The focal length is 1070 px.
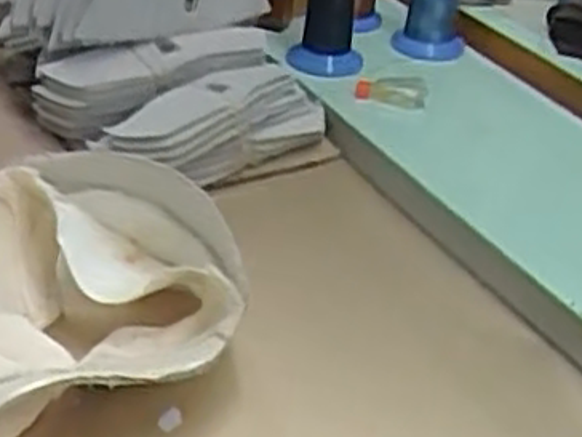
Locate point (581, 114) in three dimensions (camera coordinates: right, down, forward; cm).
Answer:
(23.8, -8.5, 88.4)

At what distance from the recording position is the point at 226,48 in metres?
0.896

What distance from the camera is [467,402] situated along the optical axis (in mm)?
663

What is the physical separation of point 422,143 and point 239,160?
172mm

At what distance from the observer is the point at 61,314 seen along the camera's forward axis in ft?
2.239

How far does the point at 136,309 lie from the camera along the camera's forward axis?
0.670 metres

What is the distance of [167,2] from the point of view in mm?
859

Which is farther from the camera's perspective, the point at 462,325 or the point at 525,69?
the point at 525,69

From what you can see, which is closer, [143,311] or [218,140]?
[143,311]

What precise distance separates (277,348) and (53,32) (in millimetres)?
335

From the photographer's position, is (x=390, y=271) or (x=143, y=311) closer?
(x=143, y=311)

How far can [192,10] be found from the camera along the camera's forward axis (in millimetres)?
869

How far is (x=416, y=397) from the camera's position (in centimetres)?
67.3

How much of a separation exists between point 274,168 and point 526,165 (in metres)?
0.203

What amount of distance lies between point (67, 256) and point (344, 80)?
14.04 inches

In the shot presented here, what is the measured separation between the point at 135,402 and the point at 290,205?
0.890ft

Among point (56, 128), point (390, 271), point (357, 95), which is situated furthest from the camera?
point (357, 95)

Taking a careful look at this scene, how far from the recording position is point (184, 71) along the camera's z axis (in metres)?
0.847

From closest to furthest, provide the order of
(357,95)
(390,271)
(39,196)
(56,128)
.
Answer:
1. (39,196)
2. (390,271)
3. (56,128)
4. (357,95)

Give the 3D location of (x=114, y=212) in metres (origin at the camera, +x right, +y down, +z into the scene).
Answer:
(-0.117, -0.004, 0.706)

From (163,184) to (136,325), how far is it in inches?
3.57

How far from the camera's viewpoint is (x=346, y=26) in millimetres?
1018

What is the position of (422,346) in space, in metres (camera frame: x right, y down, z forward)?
(0.088, 0.085, 0.718)
